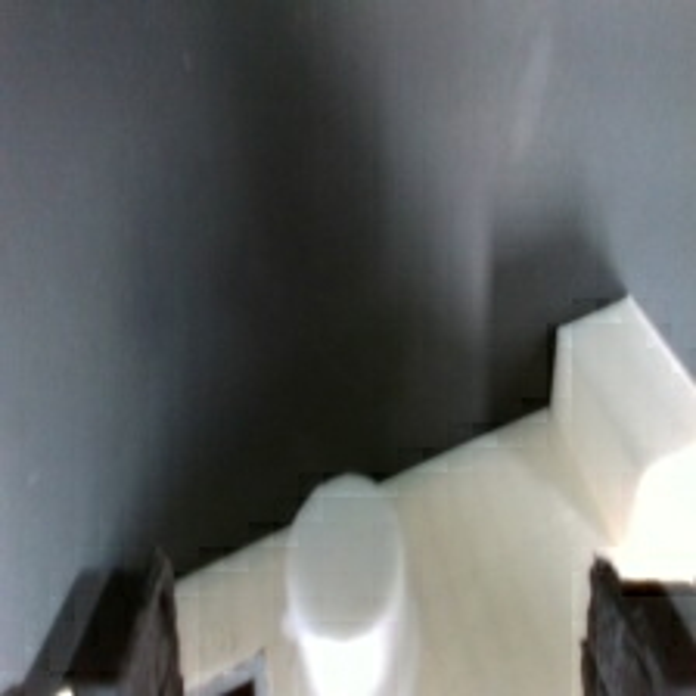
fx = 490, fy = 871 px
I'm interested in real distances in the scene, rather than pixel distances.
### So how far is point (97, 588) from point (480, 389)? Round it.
About 3 inches.

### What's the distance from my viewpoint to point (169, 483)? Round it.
The depth is 4 inches.

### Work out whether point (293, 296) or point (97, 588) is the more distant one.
point (293, 296)

